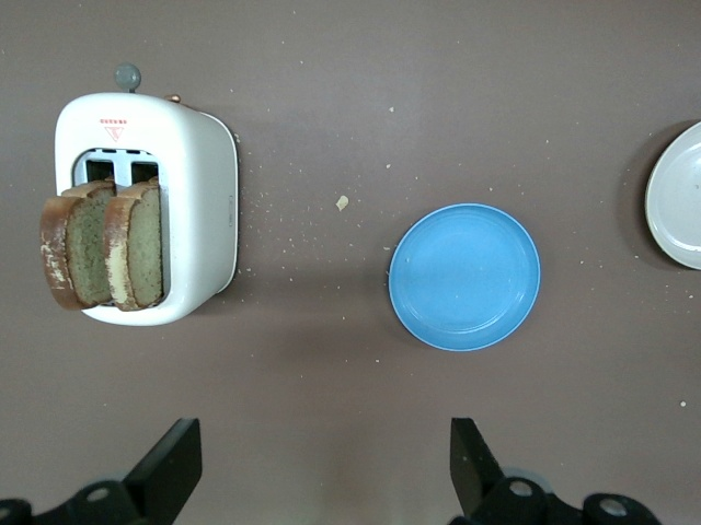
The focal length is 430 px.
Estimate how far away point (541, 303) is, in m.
0.582
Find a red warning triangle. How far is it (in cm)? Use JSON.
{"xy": [115, 131], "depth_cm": 37.8}
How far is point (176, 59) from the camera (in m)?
0.516
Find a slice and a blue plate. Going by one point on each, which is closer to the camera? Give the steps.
Slice: pixel (71, 223), depth ~ 33.5 cm
Blue plate: pixel (466, 265), depth ~ 56.5 cm
Depths: 33.5 < 56.5
Closer: slice
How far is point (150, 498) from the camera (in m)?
0.115
